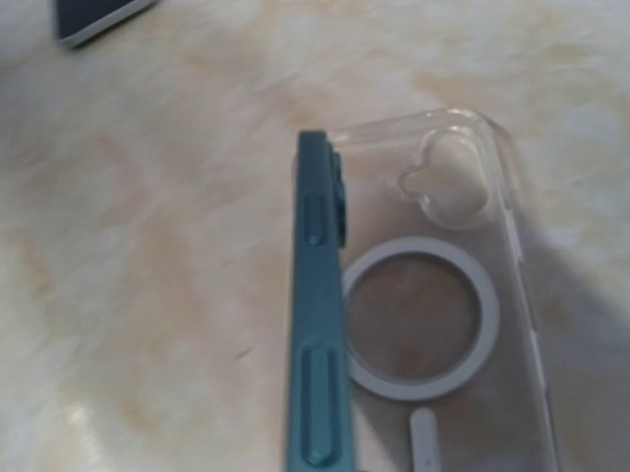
(1) From the camera's point of view, which is nearer: the point at 487,67 or the point at 527,391?
1. the point at 527,391
2. the point at 487,67
Solution: 1
(2) what's the real distance the point at 345,276 to the point at 446,291
1. 7.5 cm
2. 3.5 cm
3. 15.9 cm
4. 1.7 cm
Solution: 2
(3) From the camera's viewpoint, is the point at 401,58 closer in than the point at 162,419?
1. Yes
2. No
Solution: 2
(4) Depth reading at the point at 345,276?
1. 17.6 cm
2. 3.9 cm
3. 6.4 cm
4. 10.6 cm
Solution: 1
(5) Distance from the point at 401,58 to the point at 162,419?
1. 10.8 cm
2. 18.0 cm
3. 6.5 cm
Solution: 2
(6) Estimate how far from the lens the point at 446,291 is.
1. 4.1 cm
2. 32.8 cm
3. 8.2 cm
4. 16.4 cm
Solution: 4
(7) Determine the distance from the point at 477,302 to the point at 527,391.
1. 10.8 cm
2. 3.3 cm
3. 7.3 cm
4. 4.9 cm
Solution: 2
(8) does the camera sit more than 10 cm from the point at 477,302
1. Yes
2. No
Solution: 1
